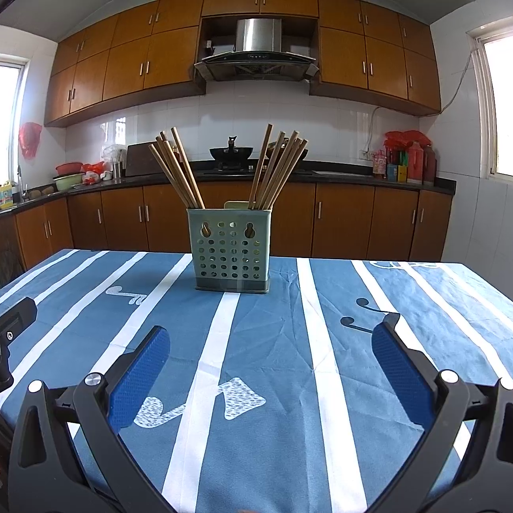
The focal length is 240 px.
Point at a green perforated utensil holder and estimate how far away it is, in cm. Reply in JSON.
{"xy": [231, 237], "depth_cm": 38.0}
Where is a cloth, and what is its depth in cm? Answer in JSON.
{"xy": [272, 407], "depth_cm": 20.7}
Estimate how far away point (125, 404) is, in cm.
6.3
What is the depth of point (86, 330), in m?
0.275
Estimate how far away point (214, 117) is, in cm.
180.3
